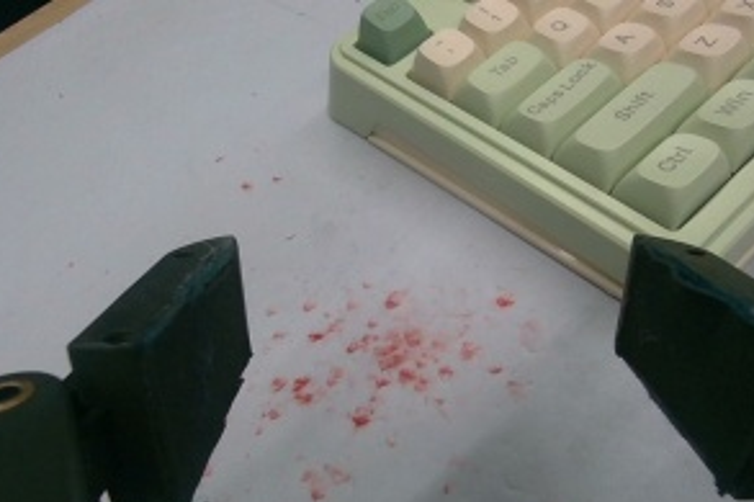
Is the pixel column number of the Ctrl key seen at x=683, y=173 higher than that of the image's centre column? yes
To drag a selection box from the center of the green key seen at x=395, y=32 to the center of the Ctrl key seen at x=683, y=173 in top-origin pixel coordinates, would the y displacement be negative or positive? positive
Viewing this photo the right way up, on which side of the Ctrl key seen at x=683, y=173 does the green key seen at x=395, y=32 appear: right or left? left
